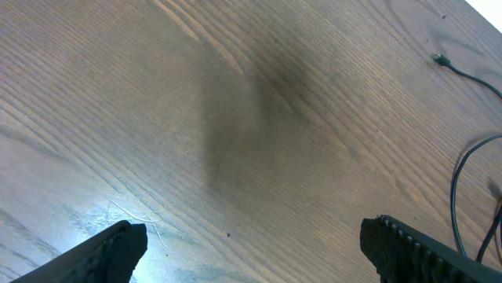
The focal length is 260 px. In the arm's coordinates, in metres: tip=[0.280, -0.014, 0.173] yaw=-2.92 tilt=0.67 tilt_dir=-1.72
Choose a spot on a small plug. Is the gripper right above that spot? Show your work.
Small plug: pixel (440, 59)
Spot straight below the gripper: (204, 201)
Gap right in the picture ~ 0.340 m
Gap up in the picture ~ 0.206 m
Picture right, in the arm's axes = (cos(yaw), sin(yaw)) = (cos(-2.92), sin(-2.92)) = (-0.976, -0.220)
Picture up, in the arm's axes = (-sin(yaw), cos(yaw)) = (0.220, -0.976)
Move = gap right * picture right + gap up * picture up = 0.340 * (-0.976, -0.220) + 0.206 * (0.220, -0.976) = (-0.287, -0.276) m
Goal = tip + move = (0.280, -0.014) + (-0.287, -0.276) = (-0.007, -0.290) m
Length of the move = sqrt((-0.287)**2 + (-0.276)**2) = 0.398 m
Lined up (within 0.02 m)? 0.398 >= 0.02, so no
